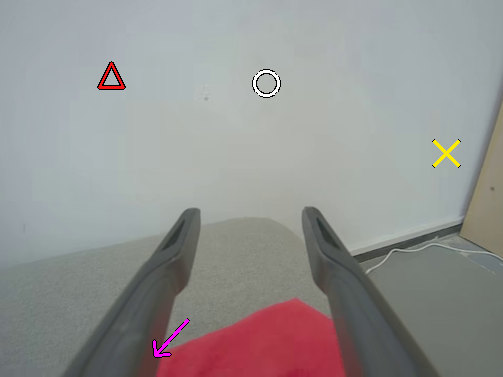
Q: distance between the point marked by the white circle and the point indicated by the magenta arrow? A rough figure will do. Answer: Approx. 487 millimeters.
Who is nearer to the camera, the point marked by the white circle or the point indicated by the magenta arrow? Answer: The point indicated by the magenta arrow.
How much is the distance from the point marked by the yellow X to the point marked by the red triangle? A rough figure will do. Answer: Approx. 822 millimeters.
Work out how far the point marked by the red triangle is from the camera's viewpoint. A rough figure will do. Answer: Approx. 414 millimeters.
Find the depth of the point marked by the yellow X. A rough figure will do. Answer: Approx. 693 millimeters.
